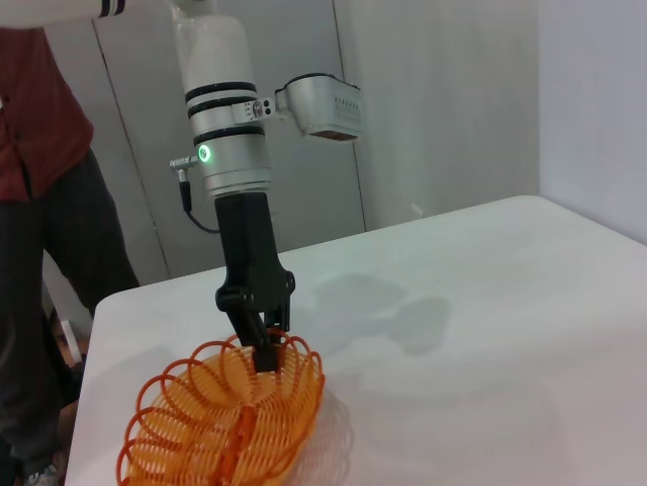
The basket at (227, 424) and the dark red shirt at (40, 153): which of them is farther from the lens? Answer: The dark red shirt.
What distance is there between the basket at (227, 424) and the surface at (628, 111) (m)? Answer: About 0.519 metres.
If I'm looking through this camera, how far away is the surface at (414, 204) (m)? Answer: About 1.590 metres.
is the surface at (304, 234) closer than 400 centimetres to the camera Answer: Yes.
